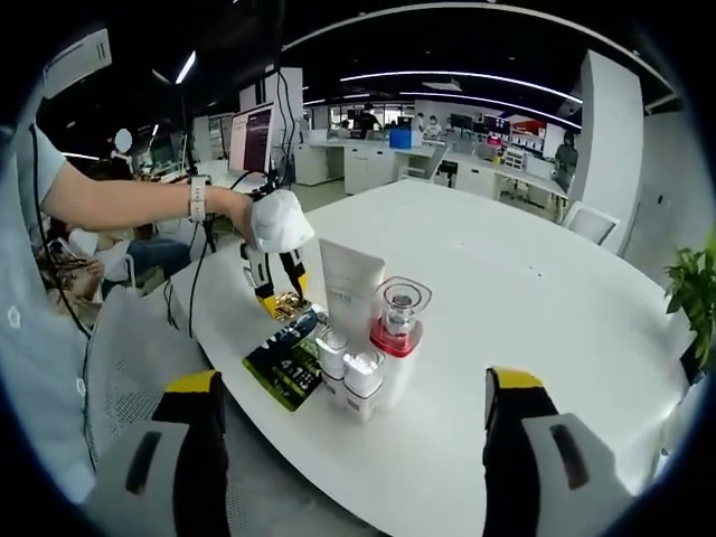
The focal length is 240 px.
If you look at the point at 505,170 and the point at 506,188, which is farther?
the point at 506,188

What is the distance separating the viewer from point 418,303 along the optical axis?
161 mm

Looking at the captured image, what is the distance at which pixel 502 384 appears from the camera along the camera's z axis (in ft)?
0.25

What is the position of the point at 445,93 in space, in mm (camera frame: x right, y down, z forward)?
(2163, -4198, 4197)

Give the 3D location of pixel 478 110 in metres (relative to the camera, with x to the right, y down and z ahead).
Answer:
(2.798, -3.613, 3.944)

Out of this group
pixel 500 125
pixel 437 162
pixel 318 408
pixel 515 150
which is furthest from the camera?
pixel 500 125

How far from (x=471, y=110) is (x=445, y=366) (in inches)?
232.31

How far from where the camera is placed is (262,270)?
315 mm

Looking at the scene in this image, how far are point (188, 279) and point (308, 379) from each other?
0.39 meters

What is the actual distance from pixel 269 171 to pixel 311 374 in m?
0.54

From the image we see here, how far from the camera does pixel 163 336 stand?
0.30 m

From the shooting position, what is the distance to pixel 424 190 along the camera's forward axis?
38.73 inches

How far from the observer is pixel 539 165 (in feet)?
6.18

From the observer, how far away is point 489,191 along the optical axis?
6.365ft

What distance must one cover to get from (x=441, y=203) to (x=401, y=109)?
545.0cm

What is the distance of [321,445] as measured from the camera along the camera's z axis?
0.20 metres

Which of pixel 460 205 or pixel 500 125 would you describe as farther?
pixel 500 125

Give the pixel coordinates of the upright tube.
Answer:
[351, 293]
